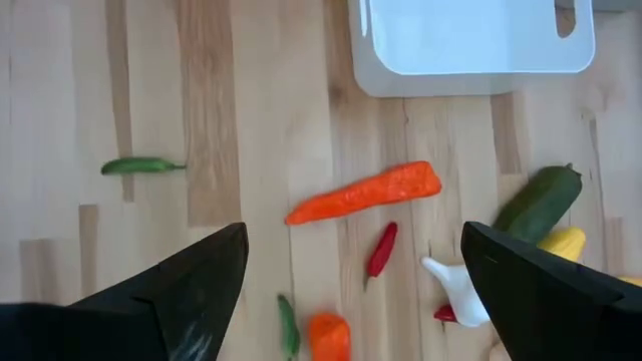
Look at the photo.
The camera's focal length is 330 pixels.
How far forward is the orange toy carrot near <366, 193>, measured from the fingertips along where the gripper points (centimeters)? The approach-axis offset between the TCP and the orange toy carrot near <366, 193> is 17.7 cm.
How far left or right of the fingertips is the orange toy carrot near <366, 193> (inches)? The lateral move that lines the hand up with the orange toy carrot near <366, 193> is 1.0 in to the right.
